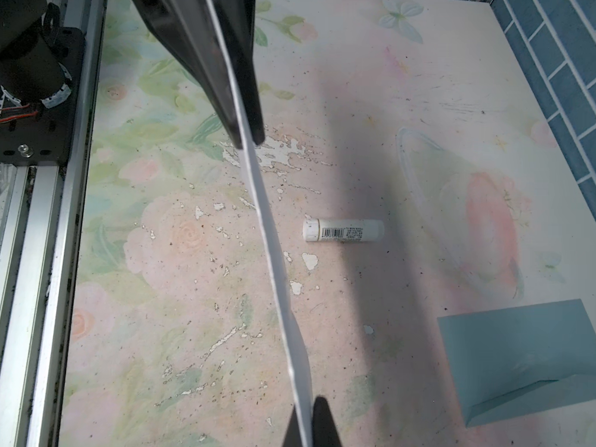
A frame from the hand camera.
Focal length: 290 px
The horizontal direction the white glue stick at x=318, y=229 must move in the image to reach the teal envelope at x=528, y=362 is right.
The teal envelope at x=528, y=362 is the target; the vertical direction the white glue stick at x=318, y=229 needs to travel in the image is down.
